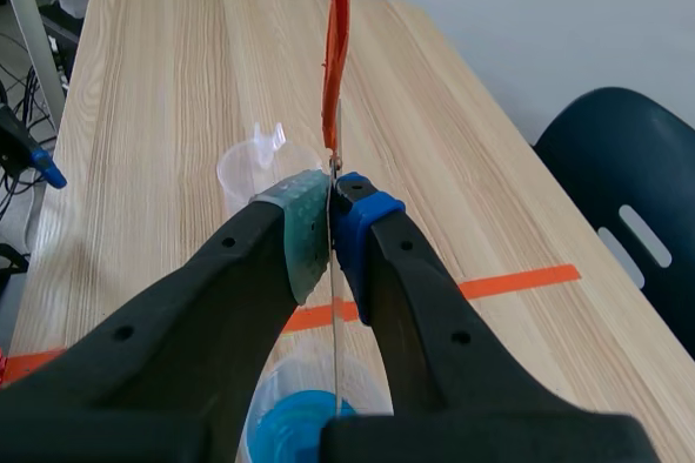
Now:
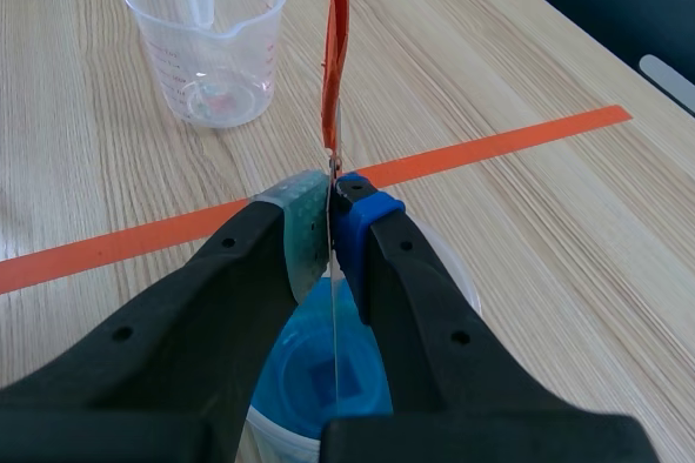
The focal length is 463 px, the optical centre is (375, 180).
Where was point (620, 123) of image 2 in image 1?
[569, 282]
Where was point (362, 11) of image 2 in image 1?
[385, 156]
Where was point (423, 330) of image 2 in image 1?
on the gripper
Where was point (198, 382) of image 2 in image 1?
on the gripper
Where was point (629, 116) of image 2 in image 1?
[579, 276]
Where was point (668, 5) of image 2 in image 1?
[644, 169]
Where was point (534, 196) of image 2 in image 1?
hidden
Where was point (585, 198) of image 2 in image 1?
[522, 345]
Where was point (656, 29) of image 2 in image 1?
[633, 186]
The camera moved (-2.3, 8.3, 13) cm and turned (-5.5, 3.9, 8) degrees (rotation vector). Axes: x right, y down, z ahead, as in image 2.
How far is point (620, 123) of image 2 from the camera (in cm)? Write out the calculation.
Match in image 1: (569, 282)
Lens distortion: small
With the camera's turn undone = (569, 282) rotated by (5.5, -3.9, -8) degrees = (539, 210)
Parallax in y = 210 − 123 = 87 px
Pixels from centre = 210 − 180 = 30 px
Depth = (focal length × move down − pixels from centre × move ahead) ÷ parallax = (463 × 8.3 − 30 × 13) ÷ 87 = (3842.9 − 390) ÷ 87 = 3452.9 ÷ 87 = 39.7 cm
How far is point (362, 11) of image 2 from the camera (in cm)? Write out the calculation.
Match in image 1: (385, 156)
Lens distortion: small
With the camera's turn undone = (385, 156) rotated by (5.5, -3.9, -8) degrees = (347, 112)
Parallax in y = 112 − 11 = 101 px
Pixels from centre = 112 − 180 = -68 px
Depth = (focal length × move down − pixels from centre × move ahead) ÷ parallax = (463 × 8.3 − (-68) × 13) ÷ 101 = (3842.9 − (-884)) ÷ 101 = 4726.9 ÷ 101 = 46.8 cm
